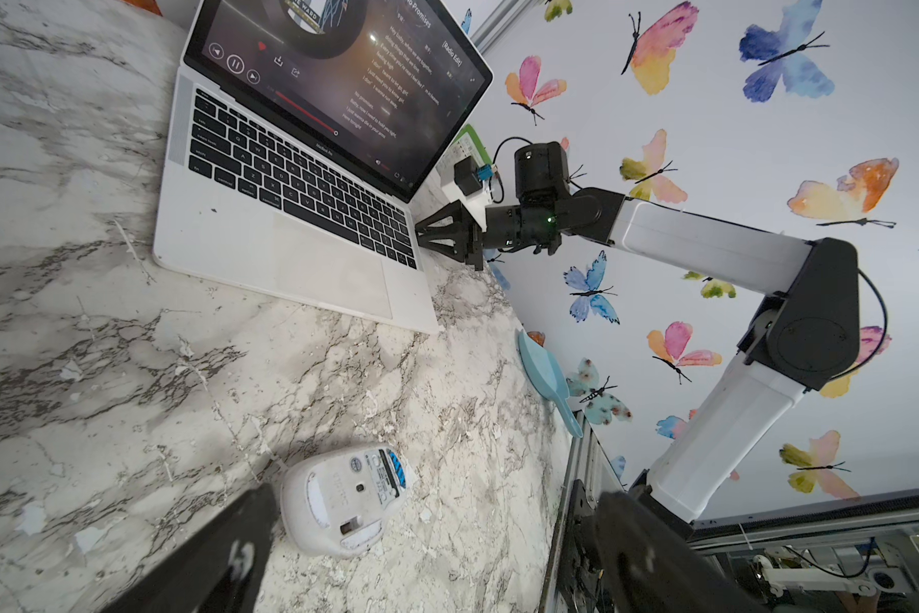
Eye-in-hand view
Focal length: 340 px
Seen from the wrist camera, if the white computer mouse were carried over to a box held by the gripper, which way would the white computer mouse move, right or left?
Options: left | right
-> right
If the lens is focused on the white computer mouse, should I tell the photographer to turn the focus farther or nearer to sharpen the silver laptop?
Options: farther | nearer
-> farther
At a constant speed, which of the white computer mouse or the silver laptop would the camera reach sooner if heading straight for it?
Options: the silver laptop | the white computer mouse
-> the white computer mouse
